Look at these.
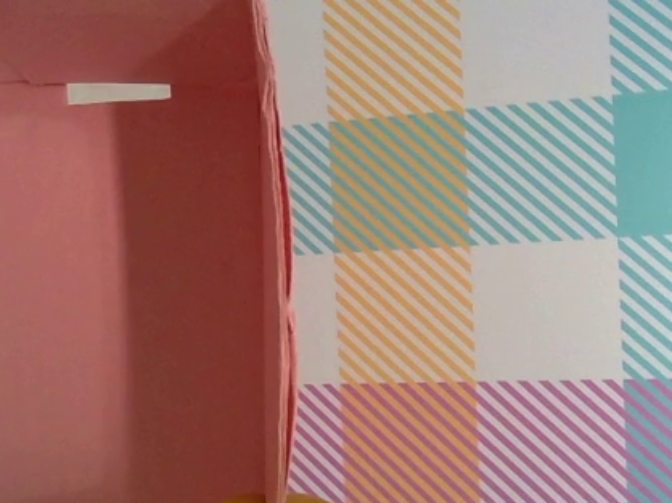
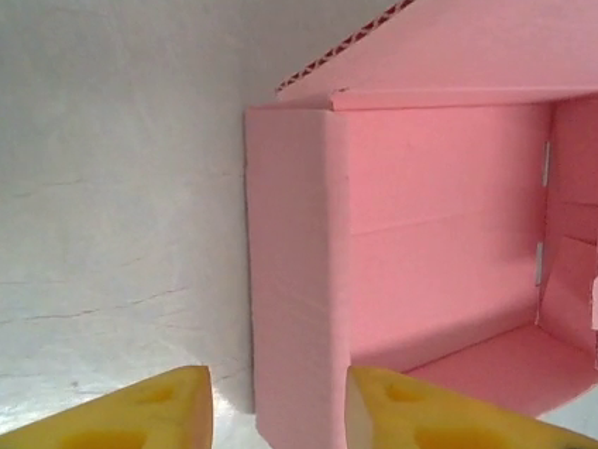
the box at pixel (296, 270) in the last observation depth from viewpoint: 145 mm
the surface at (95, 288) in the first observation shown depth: 133 mm
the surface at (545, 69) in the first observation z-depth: 407 mm
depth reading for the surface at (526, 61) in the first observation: 408 mm
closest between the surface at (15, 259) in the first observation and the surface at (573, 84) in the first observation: the surface at (15, 259) in the first observation
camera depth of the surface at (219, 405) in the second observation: 174 mm
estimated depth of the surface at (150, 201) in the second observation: 147 mm
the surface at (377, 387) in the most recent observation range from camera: 82 mm
